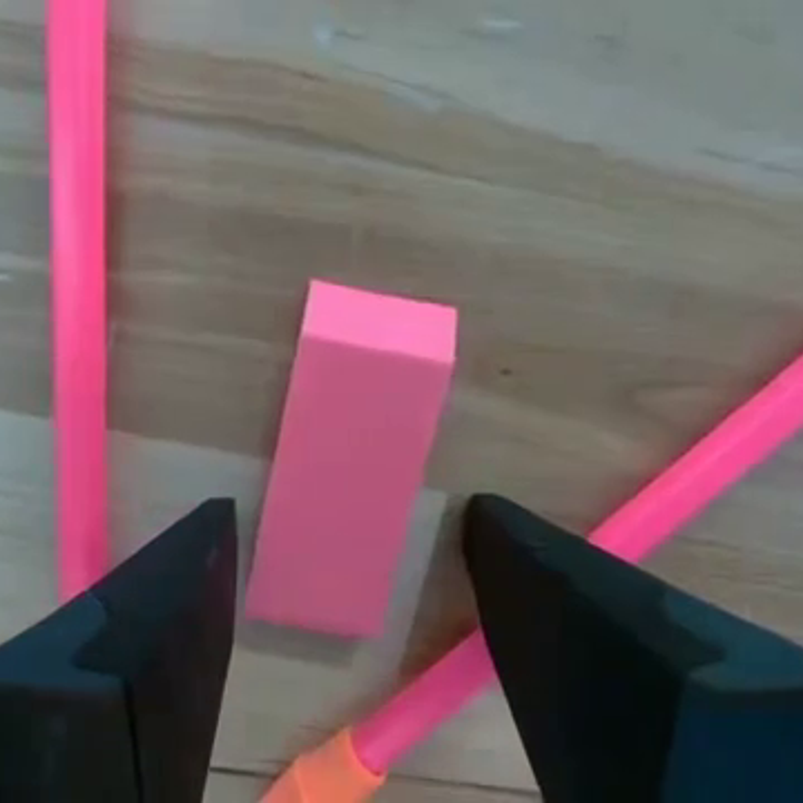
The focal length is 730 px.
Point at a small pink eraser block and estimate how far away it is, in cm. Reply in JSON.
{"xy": [373, 369], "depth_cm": 9.1}
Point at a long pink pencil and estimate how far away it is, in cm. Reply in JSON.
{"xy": [337, 772], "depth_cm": 11.2}
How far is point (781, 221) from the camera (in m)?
0.095
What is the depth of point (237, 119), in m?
0.092
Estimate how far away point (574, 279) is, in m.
0.097
